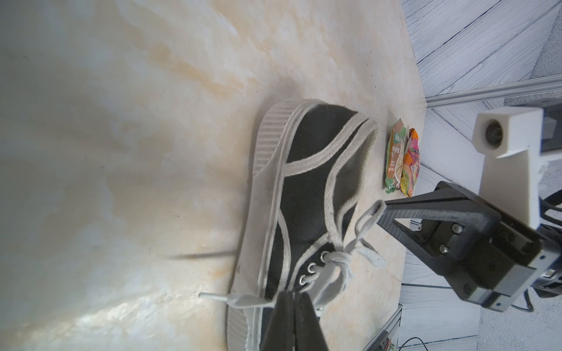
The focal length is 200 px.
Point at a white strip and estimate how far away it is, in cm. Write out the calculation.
Pixel: (301, 166)
Opposite edges: (287, 176), (367, 118)
Size in the image = √((367 − 287)² + (176 − 118)²) = 99 px
Actual size ≈ 6.7 cm
Distance = focal length × actual size ÷ size in the image = 200 × 6.7 ÷ 99 = 13.5 cm
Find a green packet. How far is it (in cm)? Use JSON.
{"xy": [395, 150], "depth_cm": 42.2}
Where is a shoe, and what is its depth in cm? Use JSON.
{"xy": [315, 140], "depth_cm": 12.9}
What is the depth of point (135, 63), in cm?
10.2
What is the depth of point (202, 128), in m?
0.13
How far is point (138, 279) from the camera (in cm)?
11.2
